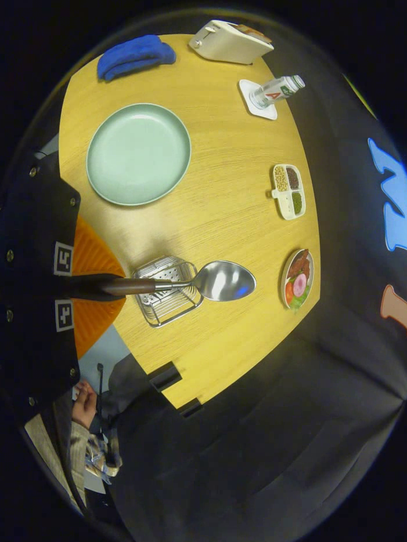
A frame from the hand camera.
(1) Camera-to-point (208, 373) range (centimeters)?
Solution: Around 47.1 centimetres
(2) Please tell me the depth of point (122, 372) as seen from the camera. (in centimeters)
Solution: Around 97.6 centimetres
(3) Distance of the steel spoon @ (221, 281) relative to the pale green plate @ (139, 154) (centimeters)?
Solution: Around 27.8 centimetres
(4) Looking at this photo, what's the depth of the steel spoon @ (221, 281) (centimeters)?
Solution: Around 15.4 centimetres
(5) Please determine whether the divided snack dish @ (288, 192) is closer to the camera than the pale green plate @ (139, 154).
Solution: Nope
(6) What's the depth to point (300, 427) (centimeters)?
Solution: Around 39.7 centimetres
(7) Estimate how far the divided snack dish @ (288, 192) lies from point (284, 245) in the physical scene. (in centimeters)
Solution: Around 16.9 centimetres
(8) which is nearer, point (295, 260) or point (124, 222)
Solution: Point (124, 222)
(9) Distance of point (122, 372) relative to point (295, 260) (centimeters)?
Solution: Around 124.8 centimetres
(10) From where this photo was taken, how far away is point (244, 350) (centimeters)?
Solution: Around 52.6 centimetres
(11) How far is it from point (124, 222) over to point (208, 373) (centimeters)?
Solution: Around 45.0 centimetres
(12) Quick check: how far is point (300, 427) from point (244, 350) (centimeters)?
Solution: Around 43.2 centimetres
